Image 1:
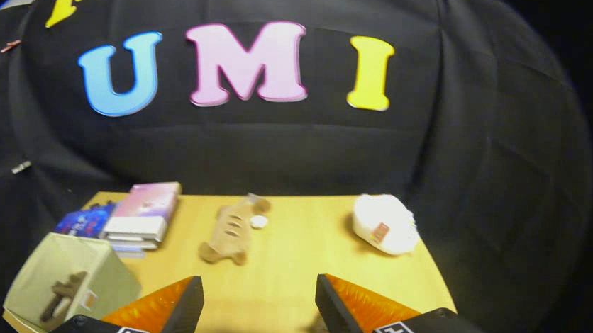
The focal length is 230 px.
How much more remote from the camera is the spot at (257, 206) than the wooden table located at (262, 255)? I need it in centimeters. 9.4 centimeters.
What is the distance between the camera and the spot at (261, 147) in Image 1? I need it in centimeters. 77.8 centimeters.
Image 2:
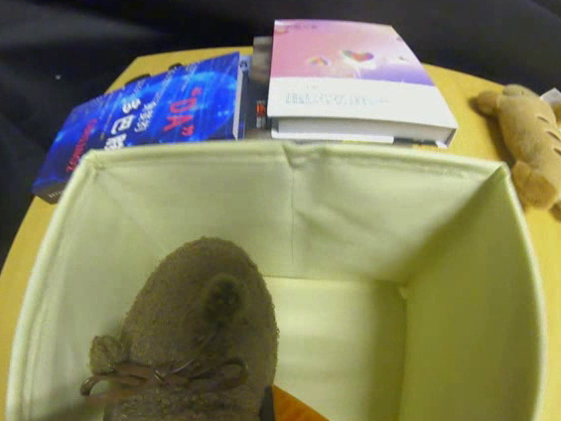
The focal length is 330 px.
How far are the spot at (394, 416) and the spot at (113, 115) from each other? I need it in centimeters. 44.6 centimeters.
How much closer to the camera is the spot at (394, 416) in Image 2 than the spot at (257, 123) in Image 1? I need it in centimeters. 55.1 centimeters.
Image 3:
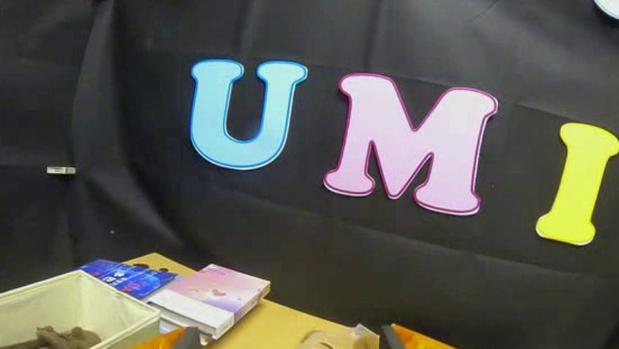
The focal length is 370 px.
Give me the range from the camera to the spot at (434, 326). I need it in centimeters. 79.9 centimeters.
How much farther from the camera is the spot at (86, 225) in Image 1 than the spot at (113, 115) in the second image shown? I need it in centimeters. 9.9 centimeters.
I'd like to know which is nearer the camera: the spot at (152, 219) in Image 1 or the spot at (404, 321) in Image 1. The spot at (404, 321) in Image 1.
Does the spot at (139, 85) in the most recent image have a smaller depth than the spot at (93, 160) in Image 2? No.
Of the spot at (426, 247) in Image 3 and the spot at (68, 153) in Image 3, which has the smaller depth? The spot at (426, 247) in Image 3.
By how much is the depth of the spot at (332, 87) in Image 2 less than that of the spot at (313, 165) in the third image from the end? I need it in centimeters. 57.5 centimeters.
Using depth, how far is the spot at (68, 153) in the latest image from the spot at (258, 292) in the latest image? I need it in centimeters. 90.9 centimeters.
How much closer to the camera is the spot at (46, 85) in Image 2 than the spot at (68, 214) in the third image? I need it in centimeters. 52.8 centimeters.
